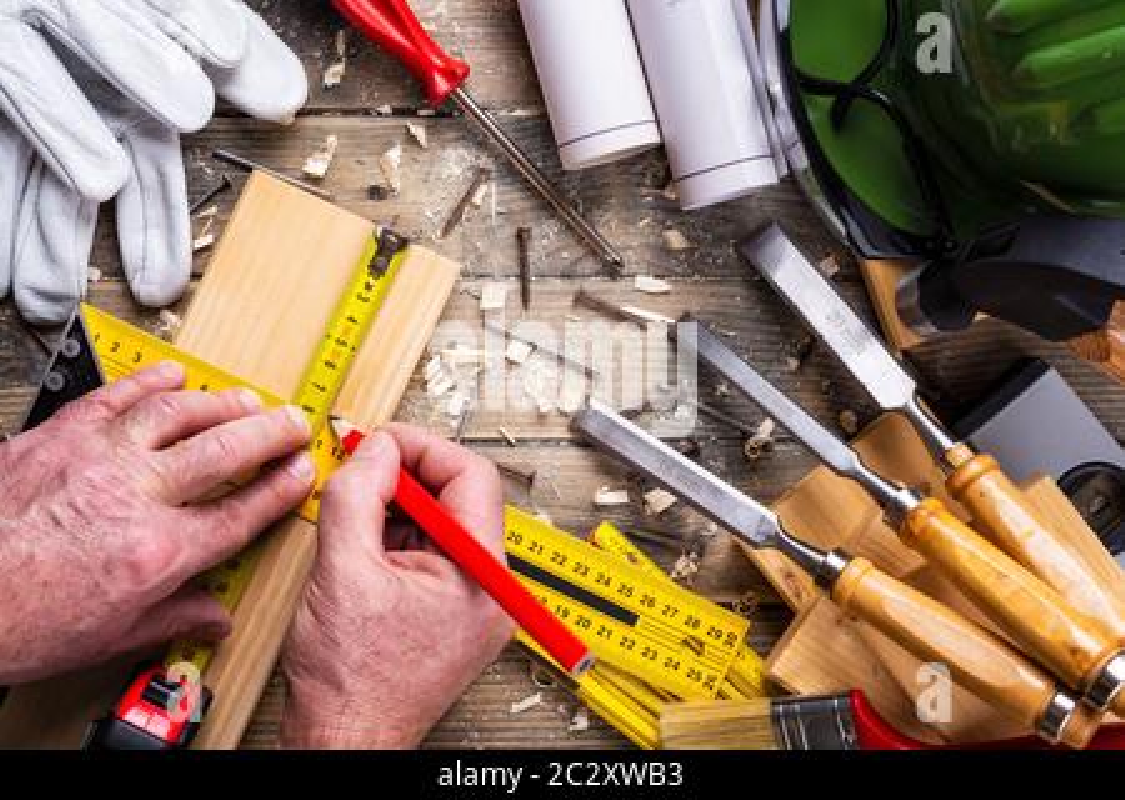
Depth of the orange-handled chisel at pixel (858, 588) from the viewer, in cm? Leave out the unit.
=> 82.7
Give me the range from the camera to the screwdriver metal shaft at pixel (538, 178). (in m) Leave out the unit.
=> 0.905
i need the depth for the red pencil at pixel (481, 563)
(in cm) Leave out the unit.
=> 80.5
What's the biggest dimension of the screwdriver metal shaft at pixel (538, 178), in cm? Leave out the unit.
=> 11.3
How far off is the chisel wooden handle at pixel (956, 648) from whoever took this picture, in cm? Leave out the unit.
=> 81.6
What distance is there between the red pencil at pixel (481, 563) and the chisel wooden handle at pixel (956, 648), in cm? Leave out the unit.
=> 19.8
